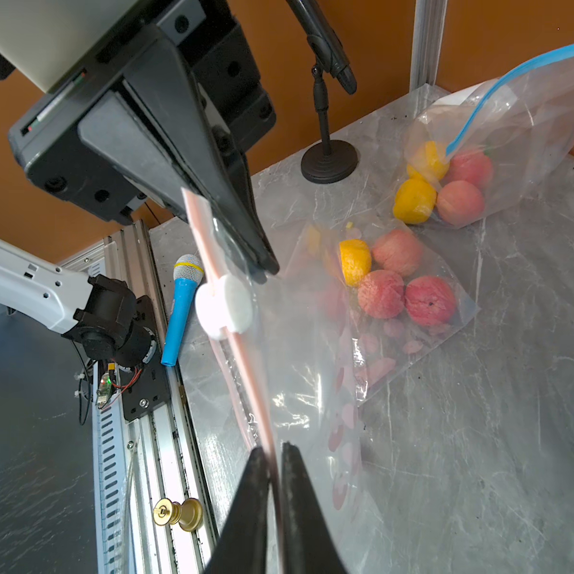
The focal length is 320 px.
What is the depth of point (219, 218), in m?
0.107
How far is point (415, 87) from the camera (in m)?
0.771
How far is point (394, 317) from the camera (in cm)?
45.2
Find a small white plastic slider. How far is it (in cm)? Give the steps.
Pixel: (222, 297)
Opposite edges: (197, 316), (251, 297)
Span in pixels = sqrt((251 - 197)**2 + (316 - 297)**2) = 57 px
Physical span ~ 1.5 cm
Distance = focal length * physical span / span in pixels = 320 * 1.5 / 57 = 8.4 cm
